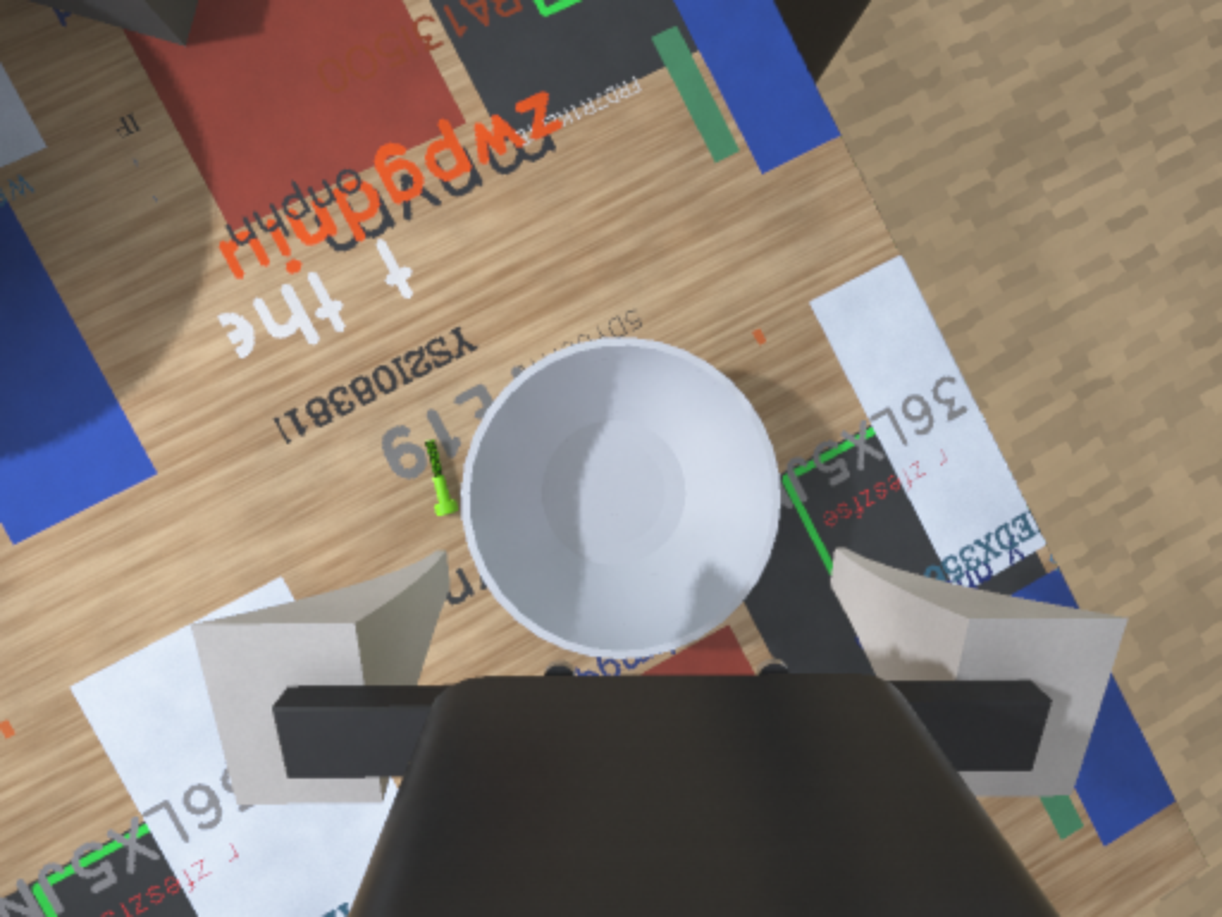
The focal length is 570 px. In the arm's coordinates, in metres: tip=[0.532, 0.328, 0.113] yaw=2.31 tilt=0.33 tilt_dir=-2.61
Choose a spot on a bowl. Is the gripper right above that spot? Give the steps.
Bowl: at (621, 497)
Spot straight below the gripper: (609, 526)
Gap right in the image ≈ 0.006 m
Gap up in the image ≈ 0.012 m
Image right, in the arm's axes = (cos(yaw), sin(yaw)) = (cos(2.31), sin(2.31)) = (-0.674, 0.739)
Image up, in the arm's axes = (-sin(yaw), cos(yaw)) = (-0.739, -0.674)
Move = gap right × image right + gap up × image up = 0.006 × (-0.674, 0.739) + 0.012 × (-0.739, -0.674) = (-0.013, -0.004) m
Goal = tip + move = (0.532, 0.328) + (-0.013, -0.004) = (0.519, 0.324) m
Distance to move = √((-0.013)² + (-0.004)²) = 0.014 m
Lined up (within 0.02 m)? 0.014 < 0.02, so yes
